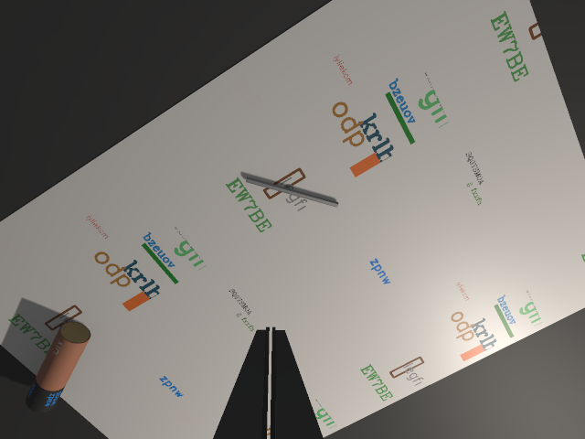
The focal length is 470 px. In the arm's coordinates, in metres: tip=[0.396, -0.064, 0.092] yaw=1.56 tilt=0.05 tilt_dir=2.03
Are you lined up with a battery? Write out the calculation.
Battery: at (58, 366)
Where the gripper would land: (261, 148)
Offset right in the image ≈ -0.137 m
Offset up in the image ≈ -0.149 m
Image right, in the arm's axes = (cos(yaw), sin(yaw)) = (cos(1.56), sin(1.56)) = (0.011, 1.000)
Image up, in the arm's axes = (-sin(yaw), cos(yaw)) = (-1.000, 0.011)
Move = offset right · image right + offset up · image up = -0.137 · (0.011, 1.000) + (-0.149) · (-1.000, 0.011) = (0.147, -0.139) m
New position = tip + move = (0.396, -0.064) + (0.147, -0.139) = (0.543, -0.203) m
Length of the move = √(0.147² + (-0.139)²) = 0.202 m
Lined up (within 0.02 m)? 0.202 ≥ 0.02, so no
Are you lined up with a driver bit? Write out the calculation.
Driver bit: at (292, 192)
Where the gripper would land: (261, 148)
Offset right in the image ≈ 0.019 m
Offset up in the image ≈ -0.028 m
Image right, in the arm's axes = (cos(yaw), sin(yaw)) = (cos(1.56), sin(1.56)) = (0.011, 1.000)
Image up, in the arm's axes = (-sin(yaw), cos(yaw)) = (-1.000, 0.011)
Move = offset right · image right + offset up · image up = 0.019 · (0.011, 1.000) + (-0.028) · (-1.000, 0.011) = (0.028, 0.019) m
New position = tip + move = (0.396, -0.064) + (0.028, 0.019) = (0.424, -0.045) m
Length of the move = √(0.028² + 0.019²) = 0.034 m
Lined up (within 0.02 m)? 0.034 ≥ 0.02, so no
